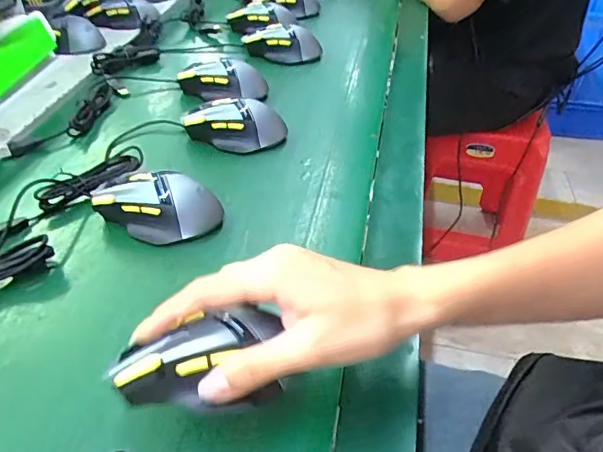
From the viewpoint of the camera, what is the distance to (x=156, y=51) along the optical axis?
70.1 centimetres

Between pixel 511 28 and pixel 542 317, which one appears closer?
pixel 542 317

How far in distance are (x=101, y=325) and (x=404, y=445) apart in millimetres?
240

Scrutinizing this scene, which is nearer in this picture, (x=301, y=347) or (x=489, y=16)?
(x=301, y=347)

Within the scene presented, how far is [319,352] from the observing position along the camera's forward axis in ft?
0.861

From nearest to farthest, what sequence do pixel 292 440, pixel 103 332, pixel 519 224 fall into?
pixel 292 440 < pixel 103 332 < pixel 519 224

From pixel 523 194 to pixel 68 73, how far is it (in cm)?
99.0

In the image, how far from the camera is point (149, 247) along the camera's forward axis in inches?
17.14

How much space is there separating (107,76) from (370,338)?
1.787 feet

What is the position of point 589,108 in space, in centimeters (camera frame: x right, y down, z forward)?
(104.9, -42.8, 179.8)

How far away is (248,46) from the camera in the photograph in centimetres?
72.1

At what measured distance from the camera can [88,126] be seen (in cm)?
55.8

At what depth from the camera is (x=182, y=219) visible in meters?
0.435

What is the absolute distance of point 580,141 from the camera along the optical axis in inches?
73.55

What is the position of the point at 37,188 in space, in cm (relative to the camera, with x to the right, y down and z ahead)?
(-23.9, -3.4, 44.7)

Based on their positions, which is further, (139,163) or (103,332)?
(139,163)

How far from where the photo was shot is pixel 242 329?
28.3cm

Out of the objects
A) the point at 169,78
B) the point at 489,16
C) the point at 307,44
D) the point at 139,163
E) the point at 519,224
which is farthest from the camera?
the point at 519,224

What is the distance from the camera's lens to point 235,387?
0.258 m

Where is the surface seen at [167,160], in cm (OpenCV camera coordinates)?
(-14.5, -7.0, 53.2)

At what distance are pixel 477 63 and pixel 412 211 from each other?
639 mm

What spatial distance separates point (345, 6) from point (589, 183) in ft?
4.536

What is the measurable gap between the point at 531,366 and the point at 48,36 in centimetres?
72.0
